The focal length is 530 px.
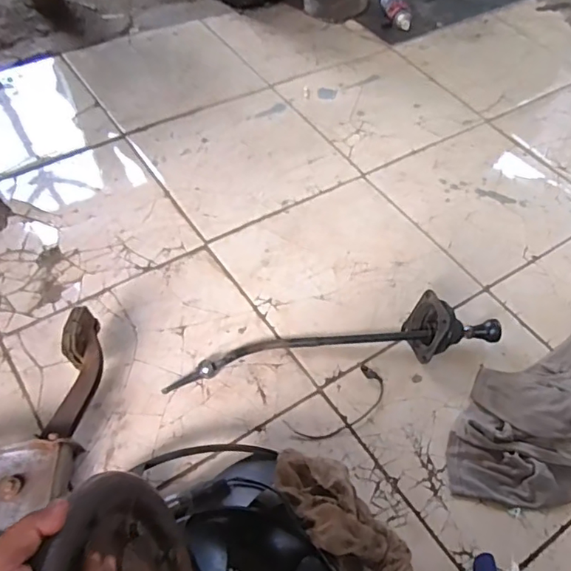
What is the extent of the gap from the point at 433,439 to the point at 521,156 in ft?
2.52

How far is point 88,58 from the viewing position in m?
1.46

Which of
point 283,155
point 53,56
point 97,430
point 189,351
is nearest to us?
point 97,430

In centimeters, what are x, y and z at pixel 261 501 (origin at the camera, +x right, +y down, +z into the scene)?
(-3.2, 29.6, 70.9)

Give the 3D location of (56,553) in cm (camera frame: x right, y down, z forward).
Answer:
(-14.8, 17.5, 34.6)

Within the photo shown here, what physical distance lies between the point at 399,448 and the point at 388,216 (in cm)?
51.7

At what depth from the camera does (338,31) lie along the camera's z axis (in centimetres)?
155.7

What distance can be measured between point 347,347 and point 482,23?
1.16m

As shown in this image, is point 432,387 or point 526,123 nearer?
point 432,387

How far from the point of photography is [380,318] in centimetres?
96.3

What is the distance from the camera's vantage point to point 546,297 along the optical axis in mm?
1002

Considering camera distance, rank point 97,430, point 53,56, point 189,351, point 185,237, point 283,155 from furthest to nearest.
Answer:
point 53,56
point 283,155
point 185,237
point 189,351
point 97,430

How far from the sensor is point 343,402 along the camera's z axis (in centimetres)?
86.6

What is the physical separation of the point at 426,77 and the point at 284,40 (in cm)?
39.6

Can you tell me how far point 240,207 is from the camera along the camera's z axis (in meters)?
1.14

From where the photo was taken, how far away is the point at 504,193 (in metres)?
1.17

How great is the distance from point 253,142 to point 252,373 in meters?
0.59

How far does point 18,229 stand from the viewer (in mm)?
1119

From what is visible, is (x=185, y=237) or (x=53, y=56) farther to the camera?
(x=53, y=56)

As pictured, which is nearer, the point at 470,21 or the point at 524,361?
the point at 524,361

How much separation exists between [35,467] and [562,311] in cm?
92.3

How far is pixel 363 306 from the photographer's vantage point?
98.6 cm

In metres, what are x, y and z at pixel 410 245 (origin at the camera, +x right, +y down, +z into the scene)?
(0.258, -0.079, 1.087)
